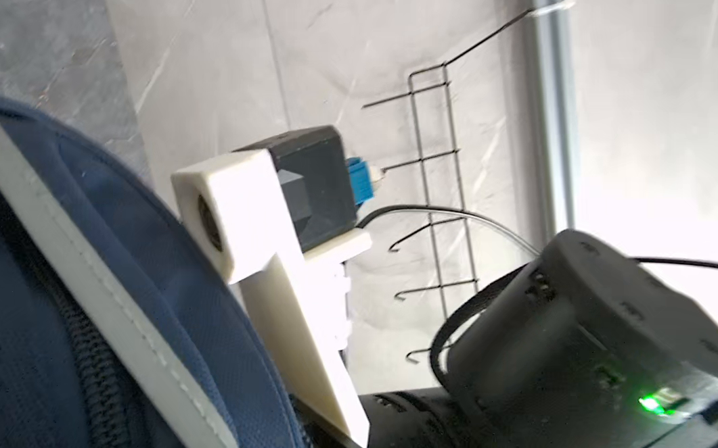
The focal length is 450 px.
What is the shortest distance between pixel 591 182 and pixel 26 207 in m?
0.623

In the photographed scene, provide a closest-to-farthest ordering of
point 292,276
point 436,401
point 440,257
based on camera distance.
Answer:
1. point 292,276
2. point 436,401
3. point 440,257

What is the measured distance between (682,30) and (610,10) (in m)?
0.073

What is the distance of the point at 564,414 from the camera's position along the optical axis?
15.5 cm

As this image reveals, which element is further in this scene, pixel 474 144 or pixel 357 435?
pixel 474 144

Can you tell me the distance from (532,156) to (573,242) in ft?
1.552

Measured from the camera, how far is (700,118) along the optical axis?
606 millimetres

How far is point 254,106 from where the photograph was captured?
583mm

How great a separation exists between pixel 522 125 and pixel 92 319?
1.917 ft

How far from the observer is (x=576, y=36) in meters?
0.583

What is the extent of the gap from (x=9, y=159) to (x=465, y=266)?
58.8cm

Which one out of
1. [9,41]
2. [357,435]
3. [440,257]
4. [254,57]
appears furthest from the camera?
[440,257]

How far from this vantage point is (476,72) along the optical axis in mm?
587

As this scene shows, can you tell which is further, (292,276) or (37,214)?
(292,276)

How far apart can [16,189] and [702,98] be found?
2.218 ft

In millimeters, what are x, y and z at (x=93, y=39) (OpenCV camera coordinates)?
(-299, -198, 464)

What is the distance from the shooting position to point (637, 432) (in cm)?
15.7

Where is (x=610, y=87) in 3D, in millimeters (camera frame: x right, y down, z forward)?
(262, -138, 594)

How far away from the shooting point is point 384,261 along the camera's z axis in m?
0.631

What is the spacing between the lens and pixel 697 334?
0.546 ft

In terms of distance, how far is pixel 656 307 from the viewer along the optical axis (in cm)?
16.3

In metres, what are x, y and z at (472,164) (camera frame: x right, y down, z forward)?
(0.127, -0.067, 0.613)

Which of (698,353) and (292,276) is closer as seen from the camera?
(292,276)
